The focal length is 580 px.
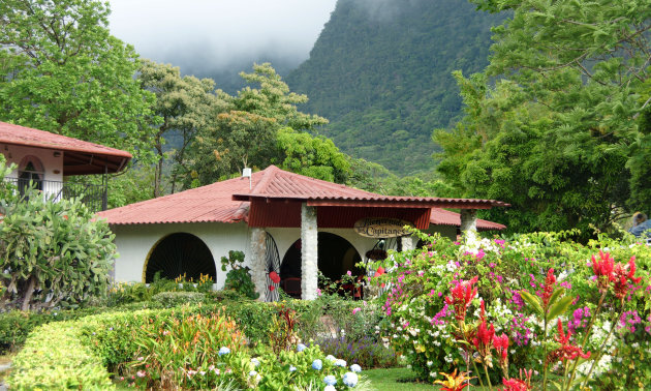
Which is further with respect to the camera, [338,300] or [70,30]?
[70,30]

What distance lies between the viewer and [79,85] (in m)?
25.4

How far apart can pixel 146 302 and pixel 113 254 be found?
3.87 feet

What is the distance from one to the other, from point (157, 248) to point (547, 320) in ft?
52.8

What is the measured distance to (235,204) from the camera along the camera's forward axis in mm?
17594

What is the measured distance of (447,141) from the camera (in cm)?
3139

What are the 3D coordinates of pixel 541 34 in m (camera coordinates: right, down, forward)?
(6.09, -4.52, 16.42)

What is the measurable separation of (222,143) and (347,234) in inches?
686

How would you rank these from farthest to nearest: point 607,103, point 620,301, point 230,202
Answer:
1. point 230,202
2. point 607,103
3. point 620,301

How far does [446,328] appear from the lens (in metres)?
6.62

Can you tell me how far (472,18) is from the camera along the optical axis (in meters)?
65.1

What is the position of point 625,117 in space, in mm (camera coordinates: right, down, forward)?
(7580, -1970, 14734)

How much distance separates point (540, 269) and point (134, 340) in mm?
5624

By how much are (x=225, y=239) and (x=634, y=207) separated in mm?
16769

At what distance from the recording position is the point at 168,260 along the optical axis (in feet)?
60.8

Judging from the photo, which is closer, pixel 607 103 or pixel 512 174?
pixel 607 103

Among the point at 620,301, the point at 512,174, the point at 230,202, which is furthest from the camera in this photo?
the point at 512,174

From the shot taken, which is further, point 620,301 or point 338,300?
point 338,300

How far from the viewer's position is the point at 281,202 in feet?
49.6

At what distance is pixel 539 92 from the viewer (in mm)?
19484

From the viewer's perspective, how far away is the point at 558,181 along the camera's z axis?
22234mm

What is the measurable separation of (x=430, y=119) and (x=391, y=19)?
96.9ft

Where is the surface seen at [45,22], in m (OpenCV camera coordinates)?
(-12.96, -8.02, 27.05)
